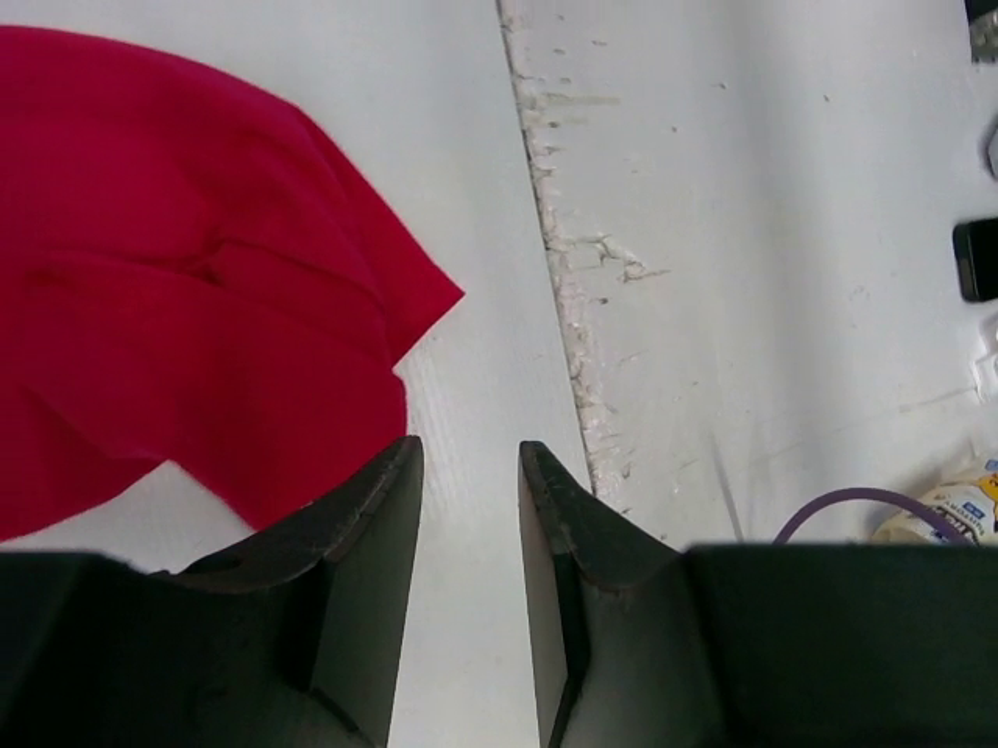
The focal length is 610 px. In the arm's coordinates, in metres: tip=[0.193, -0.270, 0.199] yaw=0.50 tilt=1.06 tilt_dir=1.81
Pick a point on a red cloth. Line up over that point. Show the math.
Red cloth: pixel (215, 295)
Where the gripper would land: (338, 452)
Gap right in the image ≈ -0.060 m
Gap up in the image ≈ 0.072 m
Image right, in the arm's axes = (cos(yaw), sin(yaw)) = (cos(0.50), sin(0.50)) = (0.878, 0.479)
Image up, in the arm's axes = (-sin(yaw), cos(yaw)) = (-0.479, 0.878)
Move = gap right × image right + gap up × image up = -0.060 × (0.878, 0.479) + 0.072 × (-0.479, 0.878) = (-0.087, 0.034) m
New position = tip + move = (0.193, -0.270) + (-0.087, 0.034) = (0.106, -0.236) m
Distance to move = √((-0.087)² + 0.034²) = 0.093 m
Lined up to begin with (within 0.02 m)? 0.093 ≥ 0.02, so no
